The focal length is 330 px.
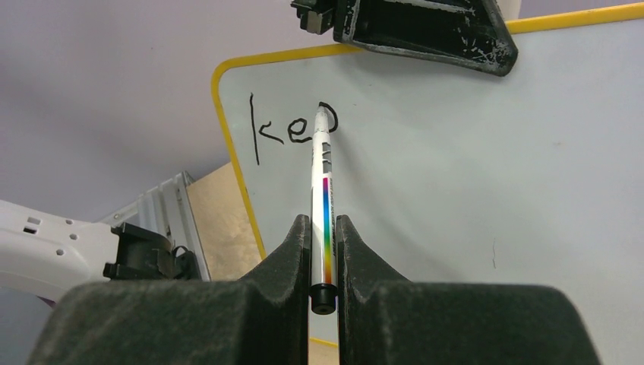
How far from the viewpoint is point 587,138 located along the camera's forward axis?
167 mm

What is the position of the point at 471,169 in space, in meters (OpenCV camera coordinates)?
(0.085, -0.011, 0.196)

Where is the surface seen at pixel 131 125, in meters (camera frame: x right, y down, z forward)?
(-0.324, -0.100, 0.536)

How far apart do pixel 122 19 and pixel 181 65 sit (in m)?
0.092

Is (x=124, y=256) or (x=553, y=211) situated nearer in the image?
(x=553, y=211)

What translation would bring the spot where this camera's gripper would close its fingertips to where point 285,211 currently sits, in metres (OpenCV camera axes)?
(-0.034, -0.005, 0.127)

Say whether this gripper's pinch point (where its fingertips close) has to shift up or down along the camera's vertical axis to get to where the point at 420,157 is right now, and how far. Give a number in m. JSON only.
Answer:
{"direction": "up", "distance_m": 0.045}

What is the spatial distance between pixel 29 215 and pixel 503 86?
0.366m

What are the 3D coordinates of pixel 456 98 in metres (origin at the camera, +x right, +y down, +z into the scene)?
(0.071, -0.049, 0.183)

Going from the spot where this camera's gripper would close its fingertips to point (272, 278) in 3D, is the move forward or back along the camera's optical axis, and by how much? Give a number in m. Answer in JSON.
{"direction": "back", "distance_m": 0.069}

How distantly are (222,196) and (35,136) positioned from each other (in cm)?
28.0

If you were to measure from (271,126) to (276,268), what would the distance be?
0.171 meters

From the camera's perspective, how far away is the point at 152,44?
479 millimetres

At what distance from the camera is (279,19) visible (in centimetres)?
54.1

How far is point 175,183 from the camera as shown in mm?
623

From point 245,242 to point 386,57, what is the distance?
0.369m

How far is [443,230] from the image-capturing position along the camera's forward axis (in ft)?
0.728

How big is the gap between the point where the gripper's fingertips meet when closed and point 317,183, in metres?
0.031

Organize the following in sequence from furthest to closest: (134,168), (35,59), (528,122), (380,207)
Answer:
(134,168) > (35,59) > (380,207) > (528,122)

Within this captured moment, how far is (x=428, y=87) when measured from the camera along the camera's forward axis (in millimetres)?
186

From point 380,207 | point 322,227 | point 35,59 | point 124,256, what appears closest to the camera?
point 322,227

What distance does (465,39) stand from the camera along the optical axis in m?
0.157

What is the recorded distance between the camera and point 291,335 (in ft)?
0.213

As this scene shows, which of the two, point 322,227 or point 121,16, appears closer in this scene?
point 322,227

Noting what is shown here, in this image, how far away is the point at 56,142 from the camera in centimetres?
49.9

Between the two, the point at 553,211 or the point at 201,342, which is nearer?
the point at 201,342

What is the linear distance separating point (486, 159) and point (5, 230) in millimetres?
350
